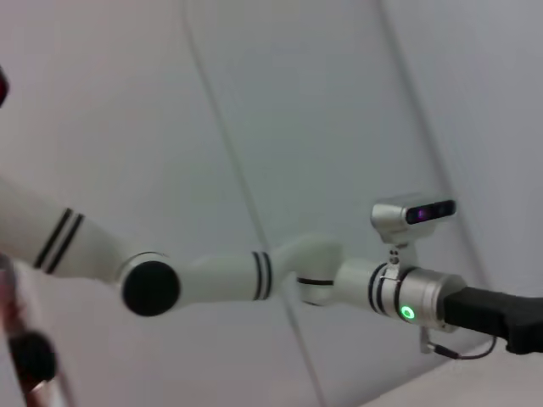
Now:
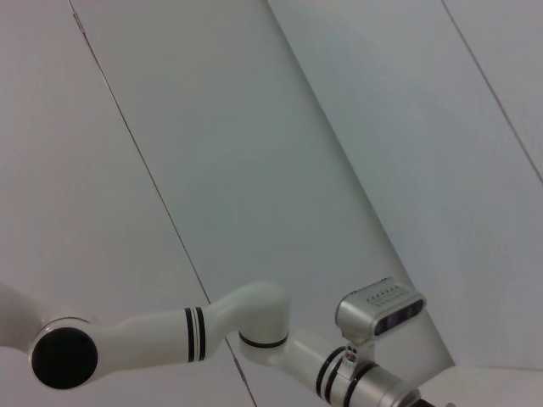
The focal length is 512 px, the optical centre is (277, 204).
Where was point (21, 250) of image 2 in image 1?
[102, 180]
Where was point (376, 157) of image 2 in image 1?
[461, 108]
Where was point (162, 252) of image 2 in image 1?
[233, 191]
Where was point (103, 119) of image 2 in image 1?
[181, 52]
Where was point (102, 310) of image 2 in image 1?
[174, 243]
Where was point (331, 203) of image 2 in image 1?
[406, 154]
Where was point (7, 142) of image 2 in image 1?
[89, 72]
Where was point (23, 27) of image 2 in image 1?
out of view
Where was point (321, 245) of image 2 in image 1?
[391, 196]
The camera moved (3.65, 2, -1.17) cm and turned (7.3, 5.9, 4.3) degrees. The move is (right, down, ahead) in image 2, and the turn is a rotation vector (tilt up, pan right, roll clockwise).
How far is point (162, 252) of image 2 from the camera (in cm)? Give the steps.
Same point in image 1: (233, 191)
Lens distortion: small
Without the rotation = (233, 191) rotated by (-7.3, -5.9, -4.3) degrees = (180, 262)
Parallax in x = 180 - 162 = 18 px
Pixels from centre = 180 - 277 = -97 px
Depth = (focal length · move right - pixels from centre · move ahead) / parallax = (512 · 3.65 - (-97) · (-1.17)) / 18 = (1868.8 - 113.49) / 18 = 1755.31 / 18 = 97.5 cm
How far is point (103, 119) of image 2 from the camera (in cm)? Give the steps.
Same point in image 1: (181, 52)
Lens distortion: small
Without the rotation = (181, 52) rotated by (-7.3, -5.9, -4.3) degrees = (120, 127)
Parallax in x = 120 - 103 = 17 px
Pixels from centre = 120 - 277 = -157 px
Depth = (focal length · move right - pixels from centre · move ahead) / parallax = (512 · 3.65 - (-157) · (-1.17)) / 17 = (1868.8 - 183.69) / 17 = 1685.11 / 17 = 99.1 cm
